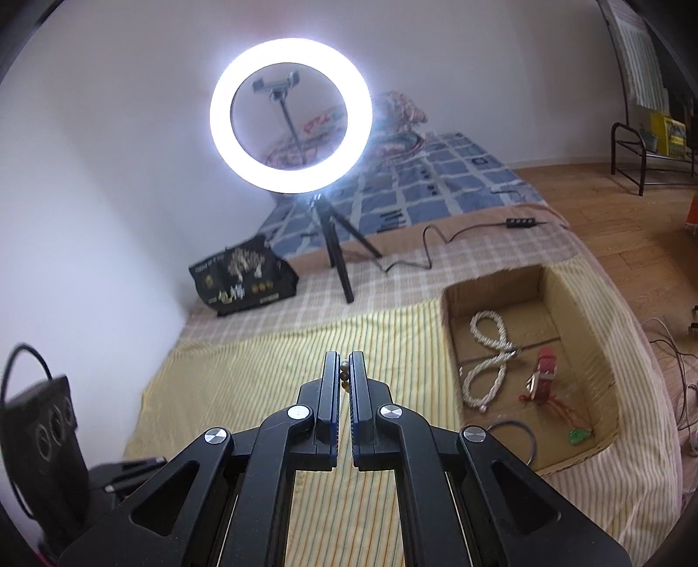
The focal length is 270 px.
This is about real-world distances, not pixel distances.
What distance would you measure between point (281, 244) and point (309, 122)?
0.61 m

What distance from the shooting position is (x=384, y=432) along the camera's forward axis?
74 millimetres

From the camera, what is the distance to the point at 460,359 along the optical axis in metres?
0.32

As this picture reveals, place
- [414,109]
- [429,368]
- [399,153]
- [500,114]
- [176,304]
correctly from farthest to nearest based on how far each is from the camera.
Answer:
[500,114], [399,153], [414,109], [176,304], [429,368]

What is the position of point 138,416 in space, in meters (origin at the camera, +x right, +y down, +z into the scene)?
(-0.485, 0.299, 0.445)

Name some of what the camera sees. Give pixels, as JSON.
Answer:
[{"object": "rope necklace", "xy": [490, 342]}]

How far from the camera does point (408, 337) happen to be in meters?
0.38

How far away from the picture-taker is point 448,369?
319mm

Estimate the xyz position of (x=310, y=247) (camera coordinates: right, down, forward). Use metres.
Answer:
(-0.092, -0.117, 0.735)

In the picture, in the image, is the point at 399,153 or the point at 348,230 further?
the point at 399,153

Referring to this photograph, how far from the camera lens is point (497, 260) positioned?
1.399 feet

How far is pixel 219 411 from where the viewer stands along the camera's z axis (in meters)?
0.40

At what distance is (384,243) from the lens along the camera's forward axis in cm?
59.6

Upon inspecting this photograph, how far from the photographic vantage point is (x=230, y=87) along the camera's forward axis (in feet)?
0.95

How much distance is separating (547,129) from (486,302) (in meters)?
1.67

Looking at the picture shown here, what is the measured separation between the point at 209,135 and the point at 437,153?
974mm

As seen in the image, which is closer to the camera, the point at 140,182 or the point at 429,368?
the point at 429,368

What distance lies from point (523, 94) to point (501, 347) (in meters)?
1.67
